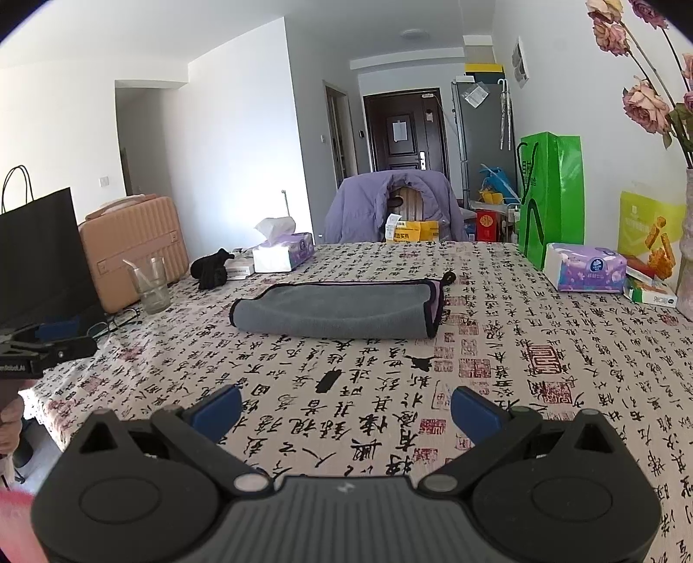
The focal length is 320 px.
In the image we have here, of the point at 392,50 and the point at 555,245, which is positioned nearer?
the point at 555,245

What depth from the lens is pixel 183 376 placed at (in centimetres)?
36.8

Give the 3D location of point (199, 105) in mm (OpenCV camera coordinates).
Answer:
(-1666, -2315, 2777)

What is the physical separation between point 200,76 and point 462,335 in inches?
153.68

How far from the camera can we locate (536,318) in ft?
1.262

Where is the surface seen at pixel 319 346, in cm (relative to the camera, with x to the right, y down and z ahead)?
(-3.5, 4.2, 40.2)

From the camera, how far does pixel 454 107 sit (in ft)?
8.238

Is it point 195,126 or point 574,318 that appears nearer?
point 574,318

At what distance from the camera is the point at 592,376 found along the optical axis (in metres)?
0.260

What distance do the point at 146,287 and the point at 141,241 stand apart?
175 mm

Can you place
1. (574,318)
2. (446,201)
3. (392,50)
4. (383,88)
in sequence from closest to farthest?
(574,318) → (446,201) → (392,50) → (383,88)

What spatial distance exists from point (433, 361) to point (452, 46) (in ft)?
15.717

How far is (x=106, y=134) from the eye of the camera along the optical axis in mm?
1971

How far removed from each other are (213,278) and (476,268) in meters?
0.558

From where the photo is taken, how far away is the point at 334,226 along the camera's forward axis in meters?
1.279

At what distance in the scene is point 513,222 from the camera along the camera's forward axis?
1.821m

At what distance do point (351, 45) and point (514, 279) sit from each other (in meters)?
4.335

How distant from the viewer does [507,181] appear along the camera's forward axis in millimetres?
2282

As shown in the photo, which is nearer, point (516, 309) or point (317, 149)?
point (516, 309)

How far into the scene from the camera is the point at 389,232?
1052 millimetres

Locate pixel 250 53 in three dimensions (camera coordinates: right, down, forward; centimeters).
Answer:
(-98.7, -262.1, 235.2)

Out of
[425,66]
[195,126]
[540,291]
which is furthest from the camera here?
[425,66]

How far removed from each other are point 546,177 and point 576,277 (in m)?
0.197
